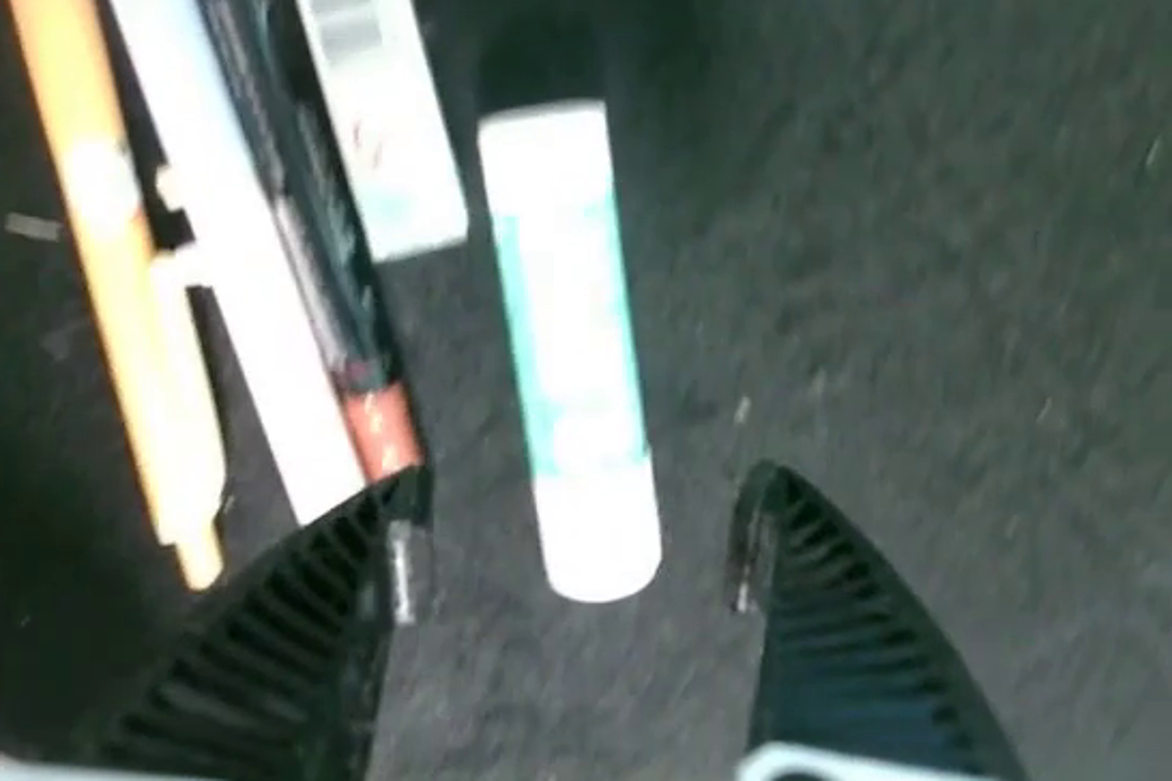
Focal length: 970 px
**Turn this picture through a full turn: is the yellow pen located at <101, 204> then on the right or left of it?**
Left

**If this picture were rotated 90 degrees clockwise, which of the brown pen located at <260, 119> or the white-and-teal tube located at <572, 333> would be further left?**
The white-and-teal tube

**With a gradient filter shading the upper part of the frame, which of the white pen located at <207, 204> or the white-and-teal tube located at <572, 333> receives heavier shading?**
The white pen

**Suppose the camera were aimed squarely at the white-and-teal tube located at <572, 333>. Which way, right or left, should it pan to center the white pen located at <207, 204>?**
Left

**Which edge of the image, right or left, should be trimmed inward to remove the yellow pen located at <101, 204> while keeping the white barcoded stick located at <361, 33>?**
Left

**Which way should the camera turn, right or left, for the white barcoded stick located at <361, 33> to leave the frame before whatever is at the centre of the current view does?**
Right

